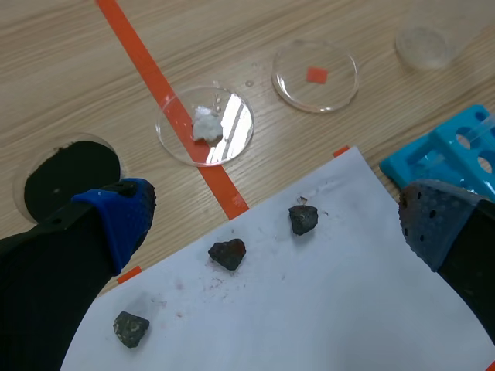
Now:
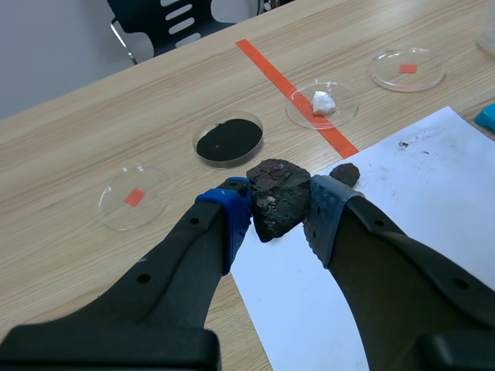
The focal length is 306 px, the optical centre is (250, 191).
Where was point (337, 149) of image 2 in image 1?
[222, 203]
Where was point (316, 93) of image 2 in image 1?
[199, 109]
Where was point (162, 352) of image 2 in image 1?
on the gripper
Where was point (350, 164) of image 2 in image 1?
[235, 240]
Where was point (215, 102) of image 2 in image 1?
[54, 105]
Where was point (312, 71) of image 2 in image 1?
[198, 62]
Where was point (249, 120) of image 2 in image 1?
[104, 145]
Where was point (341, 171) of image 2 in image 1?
[221, 253]
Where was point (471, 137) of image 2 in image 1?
[374, 192]
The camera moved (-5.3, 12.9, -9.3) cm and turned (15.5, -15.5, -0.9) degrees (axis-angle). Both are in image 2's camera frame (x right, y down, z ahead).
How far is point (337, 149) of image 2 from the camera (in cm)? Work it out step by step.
Match in image 1: (222, 203)
Lens distortion: small
Corrected for the turn = (222, 203) rotated by (-15.5, 15.5, 0.9) degrees = (306, 290)
Disparity in y = 290 - 149 = 141 px
Pixels from centre = 290 - 191 = 99 px
Depth = (focal length * move down - pixels from centre * move ahead) / disparity = (306 * 12.9 - 99 * (-9.3)) / 141 = (3947.4 - (-920.7)) / 141 = 4868.1 / 141 = 34.5 cm
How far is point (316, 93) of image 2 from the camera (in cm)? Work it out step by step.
Match in image 1: (199, 109)
Lens distortion: small
Corrected for the turn = (199, 109) rotated by (-15.5, 15.5, 0.9) degrees = (284, 194)
Disparity in y = 194 - 93 = 101 px
Pixels from centre = 194 - 191 = 3 px
Depth = (focal length * move down - pixels from centre * move ahead) / disparity = (306 * 12.9 - 3 * (-9.3)) / 101 = (3947.4 - (-27.9)) / 101 = 3975.3 / 101 = 39.4 cm
